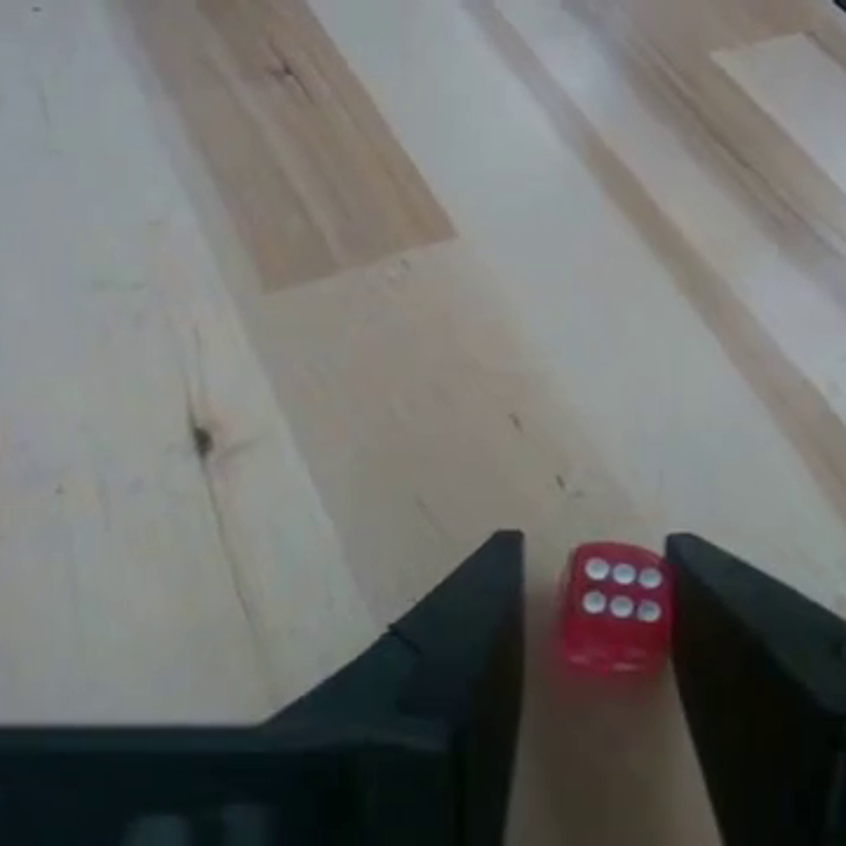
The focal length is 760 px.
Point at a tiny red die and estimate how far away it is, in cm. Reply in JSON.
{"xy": [619, 579], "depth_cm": 10.5}
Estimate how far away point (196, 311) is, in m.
0.128
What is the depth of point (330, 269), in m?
0.137
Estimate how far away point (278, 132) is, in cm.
15.4
